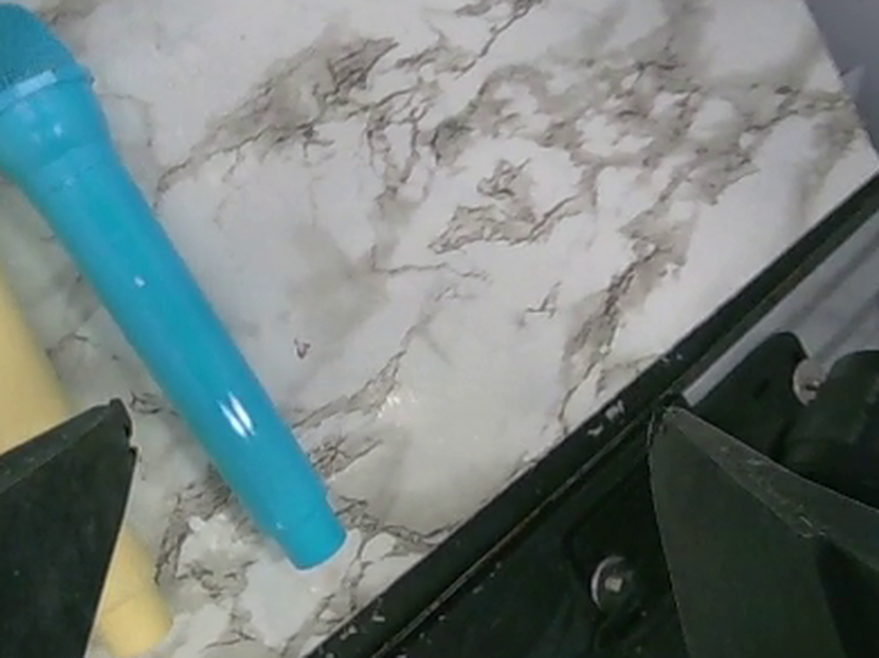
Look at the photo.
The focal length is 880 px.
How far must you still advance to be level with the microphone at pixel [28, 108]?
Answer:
That'd be 16.2 cm.
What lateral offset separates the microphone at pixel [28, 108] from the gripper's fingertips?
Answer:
About 12.7 cm to the left.
